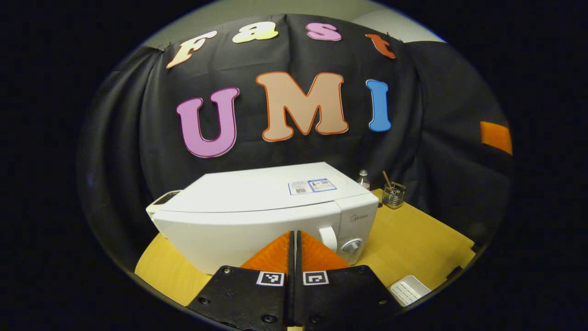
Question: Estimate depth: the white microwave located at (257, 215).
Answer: The white microwave located at (257, 215) lies at roughly 17.5 cm from the camera.

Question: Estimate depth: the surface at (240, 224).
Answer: The surface at (240, 224) lies at roughly 16.1 cm from the camera.

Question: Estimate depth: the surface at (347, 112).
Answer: The surface at (347, 112) lies at roughly 52.9 cm from the camera.

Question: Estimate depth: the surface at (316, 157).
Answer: The surface at (316, 157) lies at roughly 57.3 cm from the camera.

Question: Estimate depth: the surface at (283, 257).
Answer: The surface at (283, 257) lies at roughly 9.0 cm from the camera.

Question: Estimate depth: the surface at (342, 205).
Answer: The surface at (342, 205) lies at roughly 18.7 cm from the camera.

